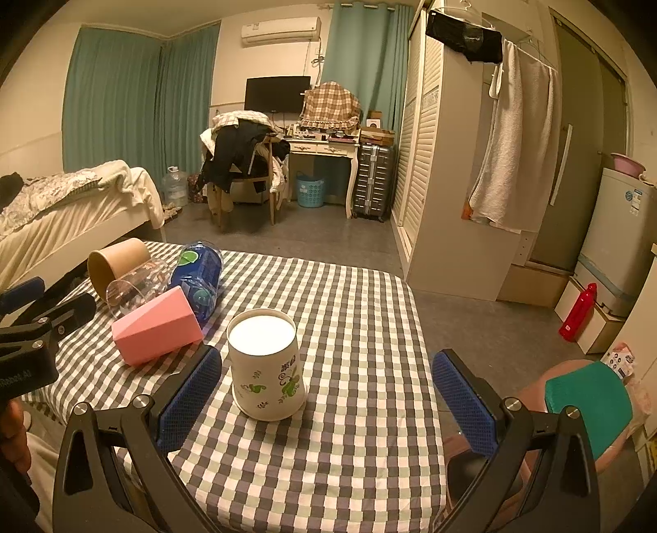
Question: How far away from the viewer does the point at (348, 429) sit?
Answer: The camera is 19 cm from the point at (348, 429).

Question: Tell me the distance between the camera and the point at (203, 235).
Answer: Depth: 182 cm.

Question: Where along the depth axis is the point at (403, 275), counting from the camera?
Answer: Maybe 152 cm.

Question: I want to know how far the point at (244, 296) is from the camera.
Answer: Around 35 cm.

Question: In the actual world, the point at (381, 269) is how far from the point at (244, 296)?
Answer: Close to 131 cm.

